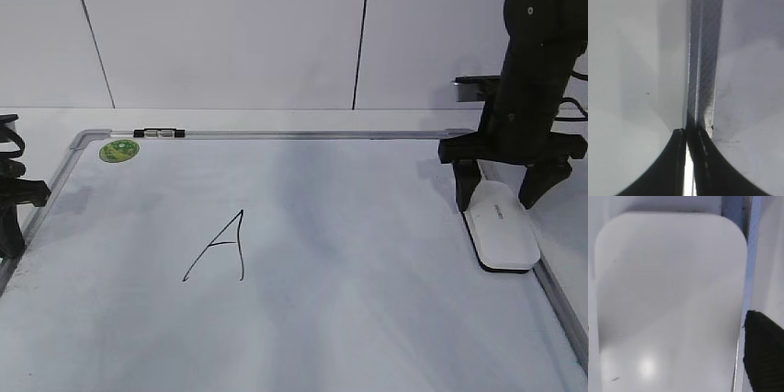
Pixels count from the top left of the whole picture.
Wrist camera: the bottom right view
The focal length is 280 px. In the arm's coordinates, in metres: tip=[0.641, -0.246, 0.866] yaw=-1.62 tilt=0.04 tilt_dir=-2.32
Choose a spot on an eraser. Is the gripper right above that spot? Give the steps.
Eraser: at (670, 300)
Going straight down, the gripper lands at: (665, 330)
Gap right in the image: about 0.002 m
Gap up in the image: about 0.015 m
Image right, in the arm's axes = (cos(yaw), sin(yaw)) = (cos(-1.62), sin(-1.62)) = (-0.049, -0.999)
Image up, in the arm's axes = (-sin(yaw), cos(yaw)) = (0.999, -0.049)
Move = gap right * image right + gap up * image up = 0.002 * (-0.049, -0.999) + 0.015 * (0.999, -0.049) = (0.015, -0.003) m
Goal = tip + move = (0.641, -0.246) + (0.015, -0.003) = (0.656, -0.249) m
Distance to move = sqrt(0.015^2 + (-0.003)^2) = 0.015 m
Lined up (within 0.02 m)? 0.015 < 0.02, so yes
